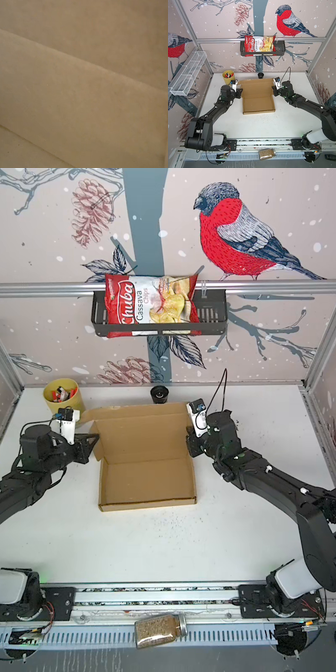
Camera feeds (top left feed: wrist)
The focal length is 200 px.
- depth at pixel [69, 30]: 8.0 cm
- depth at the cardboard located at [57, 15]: 7.8 cm
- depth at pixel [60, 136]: 22.3 cm
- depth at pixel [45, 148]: 29.0 cm
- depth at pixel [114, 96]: 10.0 cm
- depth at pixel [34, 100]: 18.7 cm
